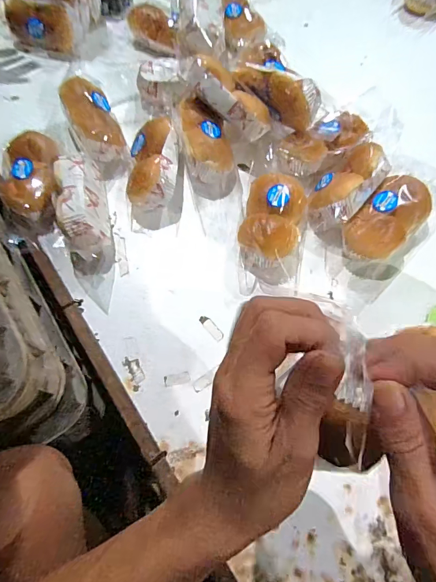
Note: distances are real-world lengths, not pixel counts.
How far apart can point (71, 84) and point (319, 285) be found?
1.530 feet

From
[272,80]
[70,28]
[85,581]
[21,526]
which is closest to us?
[85,581]

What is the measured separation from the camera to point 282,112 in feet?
1.757

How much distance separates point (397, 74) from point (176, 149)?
447 millimetres

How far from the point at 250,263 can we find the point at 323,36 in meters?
0.515

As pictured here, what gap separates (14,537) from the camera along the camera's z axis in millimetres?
259

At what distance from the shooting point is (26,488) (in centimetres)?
27.7

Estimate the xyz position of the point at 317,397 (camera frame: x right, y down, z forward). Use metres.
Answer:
(0.046, 0.049, 0.182)

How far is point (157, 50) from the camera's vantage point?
2.181 feet

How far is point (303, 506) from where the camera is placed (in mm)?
413

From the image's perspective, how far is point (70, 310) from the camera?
0.480 metres

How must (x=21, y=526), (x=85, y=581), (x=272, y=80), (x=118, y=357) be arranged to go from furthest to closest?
(x=272, y=80) → (x=118, y=357) → (x=21, y=526) → (x=85, y=581)

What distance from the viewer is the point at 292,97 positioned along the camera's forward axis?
0.512 m

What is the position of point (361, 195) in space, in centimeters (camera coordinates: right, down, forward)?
(18.6, -12.4, 49.7)

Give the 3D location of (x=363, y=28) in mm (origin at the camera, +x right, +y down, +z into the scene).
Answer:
(274, -495, 710)

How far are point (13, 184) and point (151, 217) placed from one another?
0.609ft

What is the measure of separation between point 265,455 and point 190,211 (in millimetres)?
407

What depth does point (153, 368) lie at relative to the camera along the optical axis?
462 mm

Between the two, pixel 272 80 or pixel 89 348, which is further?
pixel 272 80

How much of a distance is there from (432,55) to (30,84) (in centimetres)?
72.1

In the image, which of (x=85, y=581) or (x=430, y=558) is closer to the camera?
(x=430, y=558)

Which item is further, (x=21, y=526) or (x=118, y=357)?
(x=118, y=357)

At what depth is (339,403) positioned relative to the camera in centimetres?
20.6
